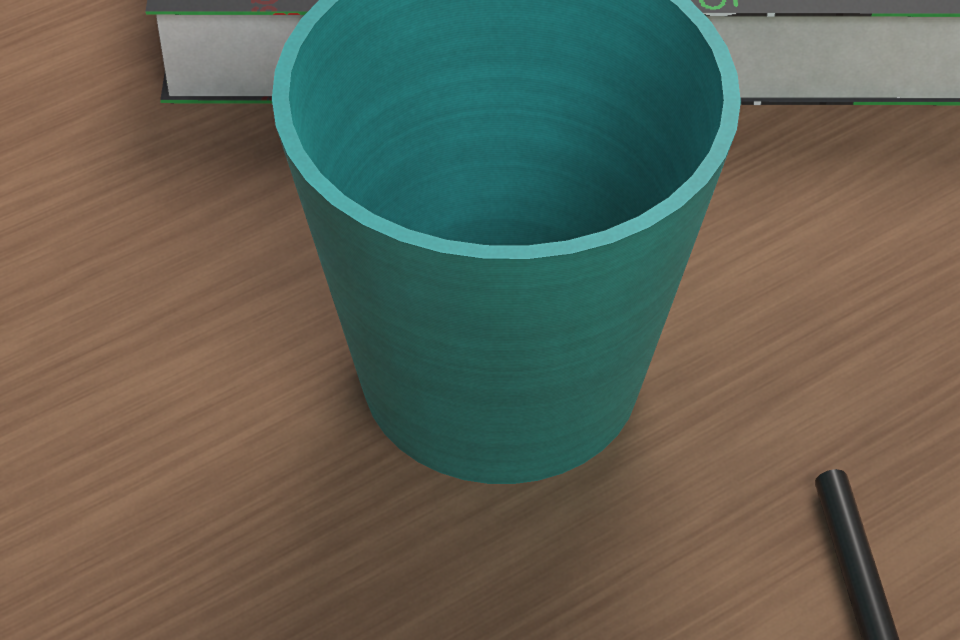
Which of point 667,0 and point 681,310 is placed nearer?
point 667,0

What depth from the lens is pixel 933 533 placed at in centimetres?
38.3

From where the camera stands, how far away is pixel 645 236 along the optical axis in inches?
12.87

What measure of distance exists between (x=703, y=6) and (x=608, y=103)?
0.067 metres

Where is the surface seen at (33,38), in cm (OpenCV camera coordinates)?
(-11.0, -6.9, 47.7)

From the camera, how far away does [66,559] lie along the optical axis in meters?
0.379

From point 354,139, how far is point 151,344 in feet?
0.227

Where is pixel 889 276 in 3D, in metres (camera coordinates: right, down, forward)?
(0.090, -0.010, 0.427)

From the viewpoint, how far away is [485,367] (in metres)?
0.351

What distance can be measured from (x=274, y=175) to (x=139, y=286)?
44 mm

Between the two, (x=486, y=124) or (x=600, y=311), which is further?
(x=486, y=124)

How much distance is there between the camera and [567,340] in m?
0.346

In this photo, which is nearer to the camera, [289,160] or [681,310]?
[289,160]

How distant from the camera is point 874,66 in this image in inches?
17.91

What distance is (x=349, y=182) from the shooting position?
383 millimetres

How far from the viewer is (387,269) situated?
1.094 feet

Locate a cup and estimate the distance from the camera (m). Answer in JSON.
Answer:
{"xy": [504, 170], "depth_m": 0.407}

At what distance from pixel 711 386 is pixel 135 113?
0.154m
